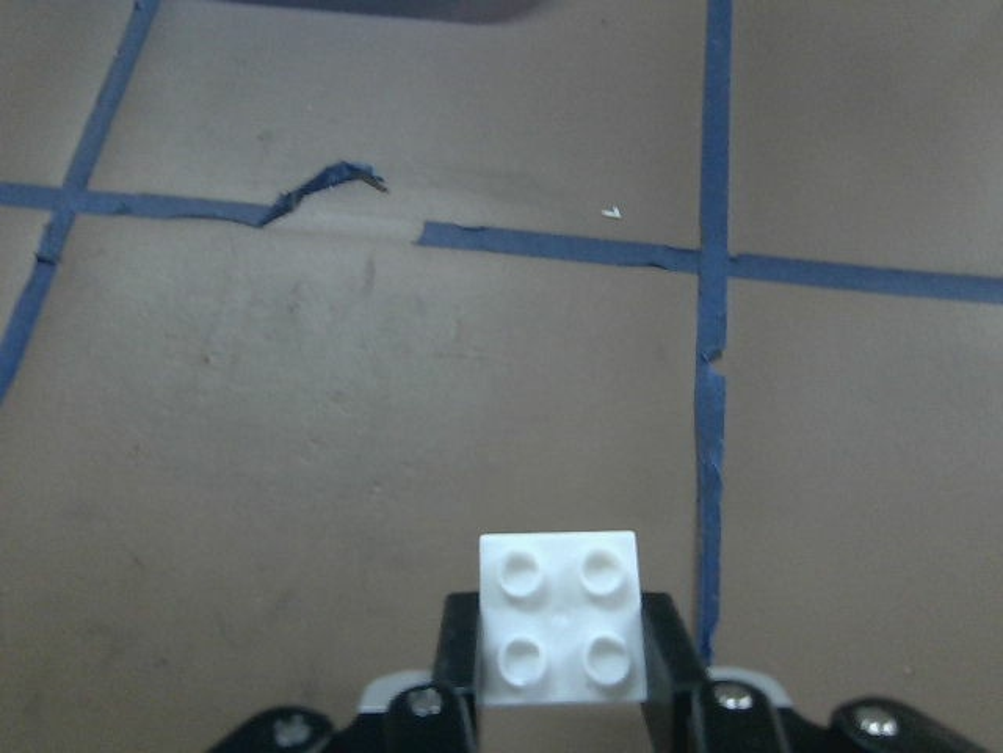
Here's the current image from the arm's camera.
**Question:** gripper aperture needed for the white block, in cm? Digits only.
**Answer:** 3.1

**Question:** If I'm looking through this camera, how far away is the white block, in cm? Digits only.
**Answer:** 14.4

